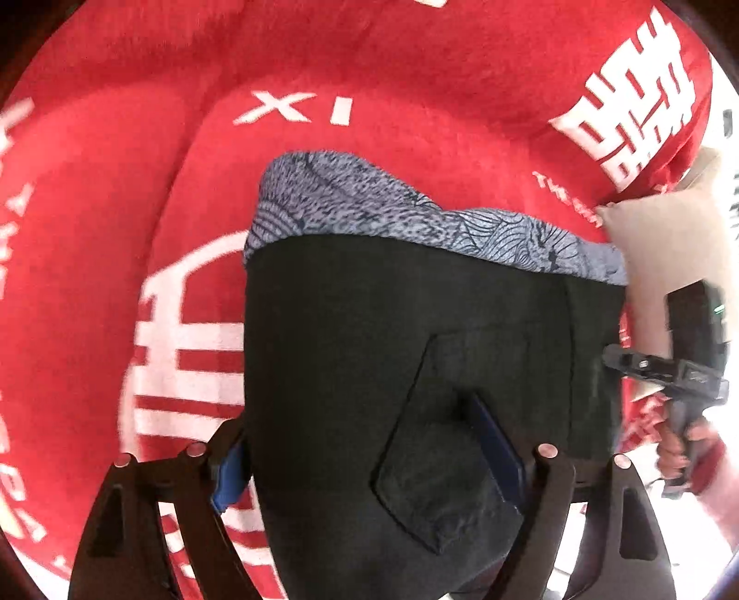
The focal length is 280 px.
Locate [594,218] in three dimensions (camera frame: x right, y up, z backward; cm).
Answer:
(42.4, 18.4, -39.1)

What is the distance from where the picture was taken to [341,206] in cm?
9.5

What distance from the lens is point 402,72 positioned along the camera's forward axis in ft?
0.68

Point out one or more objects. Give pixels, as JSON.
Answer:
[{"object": "beige fabric cushion", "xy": [665, 240]}, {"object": "plush red fleece blanket", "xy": [415, 69]}]

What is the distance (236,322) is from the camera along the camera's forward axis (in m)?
0.16

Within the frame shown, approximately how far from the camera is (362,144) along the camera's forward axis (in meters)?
0.22

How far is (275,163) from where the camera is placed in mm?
103

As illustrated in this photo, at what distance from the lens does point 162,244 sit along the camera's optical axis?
156 mm

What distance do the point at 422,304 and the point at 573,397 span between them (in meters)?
0.13

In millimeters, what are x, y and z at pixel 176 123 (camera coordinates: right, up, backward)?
(-177, 173, -166)

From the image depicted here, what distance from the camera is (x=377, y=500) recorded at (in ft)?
0.27

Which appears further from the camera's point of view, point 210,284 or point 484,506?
point 210,284

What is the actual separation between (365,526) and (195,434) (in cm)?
11.9

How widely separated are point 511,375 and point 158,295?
0.21m

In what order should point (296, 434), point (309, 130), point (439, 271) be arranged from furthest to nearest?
point (309, 130) > point (439, 271) > point (296, 434)

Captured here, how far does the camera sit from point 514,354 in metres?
0.12

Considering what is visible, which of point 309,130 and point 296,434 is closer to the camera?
point 296,434
